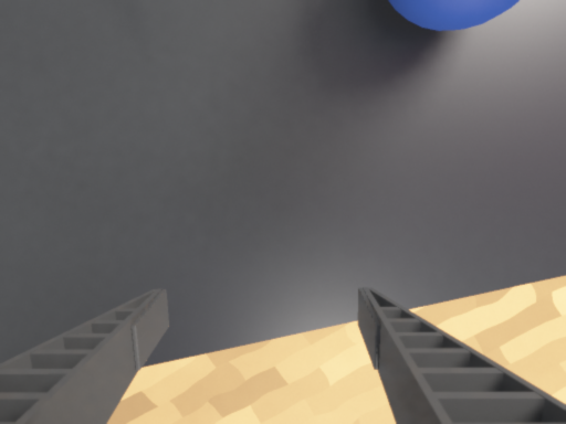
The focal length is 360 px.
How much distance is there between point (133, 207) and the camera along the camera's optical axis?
19.6cm

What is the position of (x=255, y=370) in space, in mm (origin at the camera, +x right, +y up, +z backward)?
(-16, -93, -214)

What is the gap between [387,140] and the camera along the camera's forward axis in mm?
186

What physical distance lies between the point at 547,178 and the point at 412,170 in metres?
0.070

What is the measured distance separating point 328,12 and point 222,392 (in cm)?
21.7

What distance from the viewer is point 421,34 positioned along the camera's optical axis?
0.176 metres

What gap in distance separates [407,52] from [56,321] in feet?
0.791

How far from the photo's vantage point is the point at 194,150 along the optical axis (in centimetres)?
19.0

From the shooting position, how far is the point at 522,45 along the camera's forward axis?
0.577 feet

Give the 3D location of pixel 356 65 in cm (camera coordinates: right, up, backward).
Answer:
(3.6, 7.3, -18.0)

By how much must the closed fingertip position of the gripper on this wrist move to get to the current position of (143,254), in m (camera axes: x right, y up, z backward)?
(-0.071, 0.008, -0.080)

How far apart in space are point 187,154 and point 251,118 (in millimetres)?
38

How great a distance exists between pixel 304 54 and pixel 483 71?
0.089 meters

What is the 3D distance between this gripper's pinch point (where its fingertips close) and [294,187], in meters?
0.085

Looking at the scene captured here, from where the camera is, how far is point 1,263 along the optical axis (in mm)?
204

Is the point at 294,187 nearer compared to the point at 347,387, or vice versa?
the point at 294,187

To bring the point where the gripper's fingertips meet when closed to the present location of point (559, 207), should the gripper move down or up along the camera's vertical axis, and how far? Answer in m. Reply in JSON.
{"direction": "up", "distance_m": 0.034}

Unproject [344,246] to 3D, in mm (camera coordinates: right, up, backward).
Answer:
(33, -19, -198)

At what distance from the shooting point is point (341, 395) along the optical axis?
215mm

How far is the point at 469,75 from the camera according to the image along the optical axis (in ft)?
0.588

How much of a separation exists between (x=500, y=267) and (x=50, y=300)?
25.3 centimetres

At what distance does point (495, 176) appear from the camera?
188 millimetres

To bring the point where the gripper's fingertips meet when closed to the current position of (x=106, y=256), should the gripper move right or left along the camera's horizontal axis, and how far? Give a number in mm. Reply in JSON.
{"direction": "left", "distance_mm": 91}
